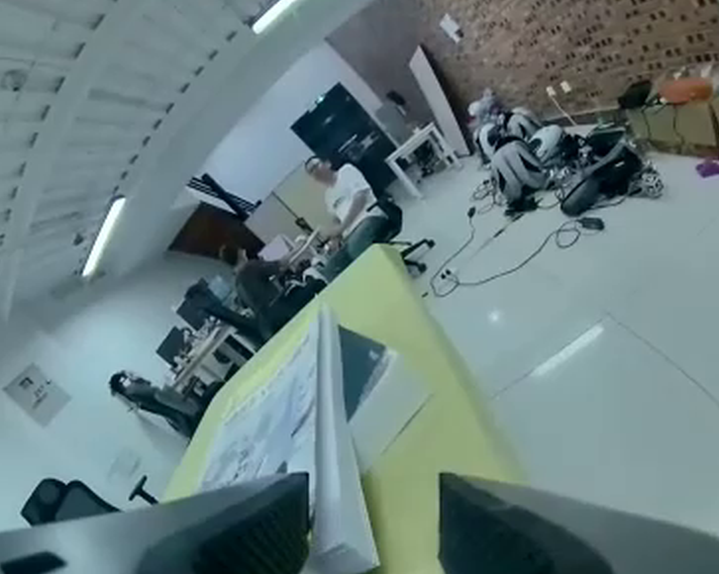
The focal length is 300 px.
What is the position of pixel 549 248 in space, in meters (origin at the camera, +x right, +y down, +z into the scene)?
(1.045, -0.242, 1.500)

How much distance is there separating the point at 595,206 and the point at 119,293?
5.537m

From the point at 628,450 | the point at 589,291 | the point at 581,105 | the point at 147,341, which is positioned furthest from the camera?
the point at 147,341

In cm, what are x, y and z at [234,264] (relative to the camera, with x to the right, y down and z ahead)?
(-102.3, -20.4, 239.8)

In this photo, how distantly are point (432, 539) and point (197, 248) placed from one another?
6.704 metres

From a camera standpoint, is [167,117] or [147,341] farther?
[147,341]

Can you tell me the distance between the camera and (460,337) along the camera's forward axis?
1.467 metres

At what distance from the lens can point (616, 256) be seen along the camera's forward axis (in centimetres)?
110.8

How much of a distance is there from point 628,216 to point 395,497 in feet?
5.870

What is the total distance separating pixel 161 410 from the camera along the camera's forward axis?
2.247 meters

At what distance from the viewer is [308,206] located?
610.1 centimetres

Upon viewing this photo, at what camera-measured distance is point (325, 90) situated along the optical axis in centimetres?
749.6

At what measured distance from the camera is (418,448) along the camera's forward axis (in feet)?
0.528

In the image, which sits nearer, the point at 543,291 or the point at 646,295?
the point at 646,295

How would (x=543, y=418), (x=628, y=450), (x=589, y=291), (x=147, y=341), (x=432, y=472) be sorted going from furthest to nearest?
(x=147, y=341) → (x=589, y=291) → (x=543, y=418) → (x=628, y=450) → (x=432, y=472)

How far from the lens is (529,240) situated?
5.550ft

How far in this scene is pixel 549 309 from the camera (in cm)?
118.7

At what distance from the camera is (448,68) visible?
3.680 metres

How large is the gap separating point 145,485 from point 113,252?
334.0cm

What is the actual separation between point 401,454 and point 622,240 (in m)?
1.588

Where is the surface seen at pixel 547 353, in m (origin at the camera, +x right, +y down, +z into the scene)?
(0.734, 0.241, 1.025)

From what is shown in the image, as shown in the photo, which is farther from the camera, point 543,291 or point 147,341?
point 147,341

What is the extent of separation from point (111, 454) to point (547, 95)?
5675 mm
